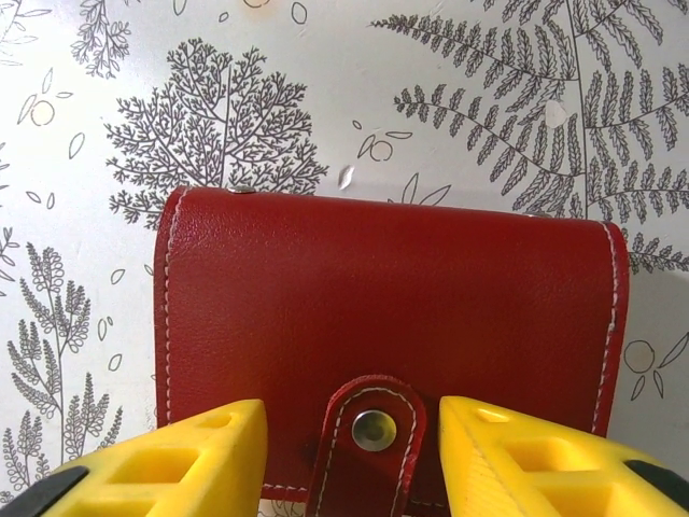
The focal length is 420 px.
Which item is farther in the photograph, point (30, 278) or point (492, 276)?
point (30, 278)

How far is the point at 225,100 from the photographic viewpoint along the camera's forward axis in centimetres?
11.9

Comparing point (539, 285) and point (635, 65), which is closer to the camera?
point (539, 285)

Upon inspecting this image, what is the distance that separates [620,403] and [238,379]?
0.324 ft

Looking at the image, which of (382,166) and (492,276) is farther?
(382,166)

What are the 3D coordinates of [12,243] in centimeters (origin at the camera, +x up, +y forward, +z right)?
(0.4, 12.3, -10.0)

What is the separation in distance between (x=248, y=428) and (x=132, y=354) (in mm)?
60

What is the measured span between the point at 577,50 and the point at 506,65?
19 mm

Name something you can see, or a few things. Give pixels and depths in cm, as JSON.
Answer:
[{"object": "card holder", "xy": [388, 303], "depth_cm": 9.0}]

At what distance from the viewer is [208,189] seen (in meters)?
0.100

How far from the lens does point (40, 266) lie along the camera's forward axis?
12.3 centimetres

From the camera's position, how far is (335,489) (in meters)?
0.092

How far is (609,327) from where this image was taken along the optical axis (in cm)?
8.8

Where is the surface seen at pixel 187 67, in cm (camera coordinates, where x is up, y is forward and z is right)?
(5.5, 12.0, -4.6)

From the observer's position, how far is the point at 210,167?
0.390ft

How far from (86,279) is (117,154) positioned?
3.7cm

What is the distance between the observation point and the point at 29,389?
0.402ft

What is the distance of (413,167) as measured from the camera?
11.4 cm
